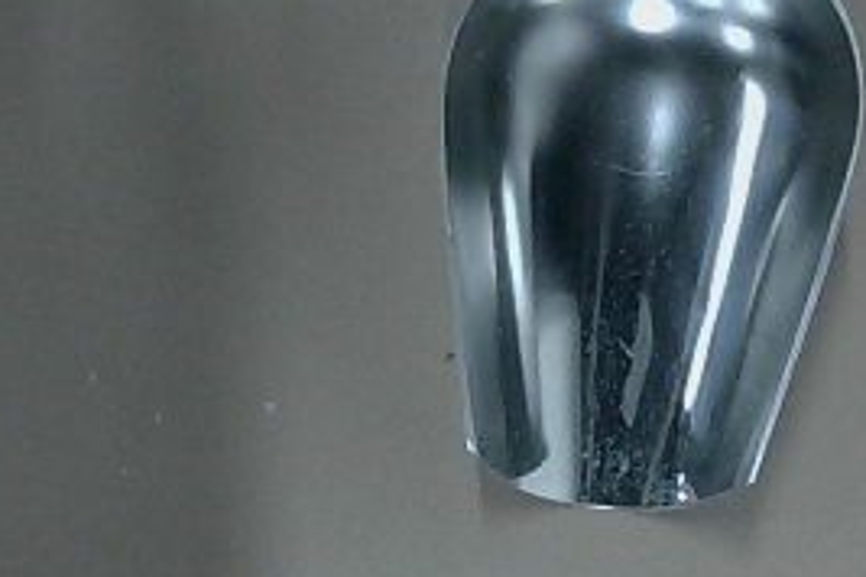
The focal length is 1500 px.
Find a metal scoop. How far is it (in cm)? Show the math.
Location: (656, 72)
Opposite edges: (465, 16), (844, 16)
Apparent size = 844 - 465 = 379 px
Real size ≈ 8.6 cm
Distance = focal length × real size / apparent size = 1500 × 8.6 / 379 = 34.0 cm
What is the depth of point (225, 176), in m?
0.372
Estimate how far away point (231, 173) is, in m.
0.372
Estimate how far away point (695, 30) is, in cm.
33.9
